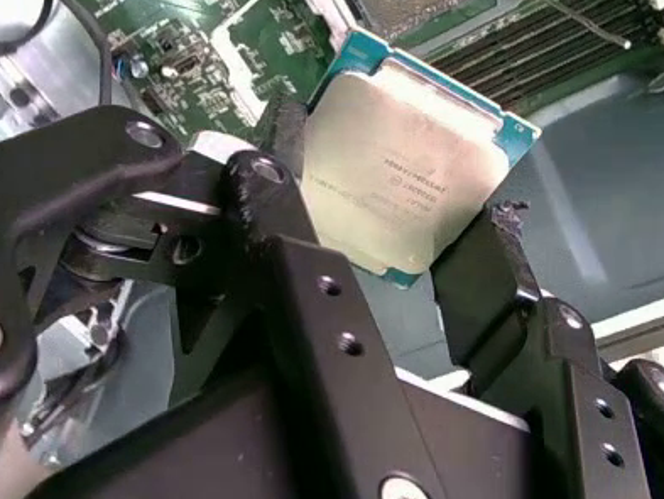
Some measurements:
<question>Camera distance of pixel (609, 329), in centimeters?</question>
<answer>I'd say 20.8 centimeters.</answer>
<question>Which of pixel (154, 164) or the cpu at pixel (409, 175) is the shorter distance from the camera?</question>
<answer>Pixel (154, 164), by the look of it.</answer>
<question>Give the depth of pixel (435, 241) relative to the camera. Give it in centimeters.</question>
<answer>Depth: 15.3 centimeters.</answer>
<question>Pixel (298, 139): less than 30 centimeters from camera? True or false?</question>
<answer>true</answer>
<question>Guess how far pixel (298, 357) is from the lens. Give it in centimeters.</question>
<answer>7.5 centimeters.</answer>
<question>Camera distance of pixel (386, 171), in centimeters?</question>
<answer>Roughly 14.2 centimeters.</answer>
